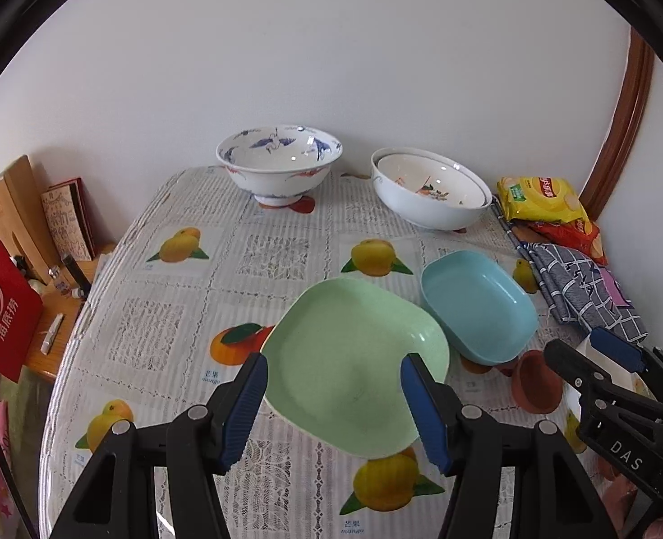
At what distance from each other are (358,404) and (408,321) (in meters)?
0.089

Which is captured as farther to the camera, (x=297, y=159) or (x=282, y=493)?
(x=297, y=159)

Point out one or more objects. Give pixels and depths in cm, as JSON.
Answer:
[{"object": "pale green square plastic plate", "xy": [357, 362], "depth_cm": 23.4}]

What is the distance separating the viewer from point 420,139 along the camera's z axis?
461mm

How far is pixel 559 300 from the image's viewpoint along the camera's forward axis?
294 millimetres

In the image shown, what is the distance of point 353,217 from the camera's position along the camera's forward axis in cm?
39.8

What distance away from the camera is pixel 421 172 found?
0.461 m

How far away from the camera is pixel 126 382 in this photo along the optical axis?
0.193m

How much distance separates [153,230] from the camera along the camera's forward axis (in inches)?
13.28

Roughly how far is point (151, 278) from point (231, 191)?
20.0cm

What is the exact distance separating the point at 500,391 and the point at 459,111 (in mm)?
465

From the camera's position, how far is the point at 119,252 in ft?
0.998

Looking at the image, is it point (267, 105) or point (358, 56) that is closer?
point (358, 56)

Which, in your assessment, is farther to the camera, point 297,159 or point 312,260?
point 297,159

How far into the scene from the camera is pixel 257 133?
0.413 m

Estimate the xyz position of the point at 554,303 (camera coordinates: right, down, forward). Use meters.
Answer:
(0.324, 0.043, 0.306)

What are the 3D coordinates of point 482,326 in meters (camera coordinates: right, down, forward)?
(0.171, 0.062, 0.277)

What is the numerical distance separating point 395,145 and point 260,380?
1.589 feet
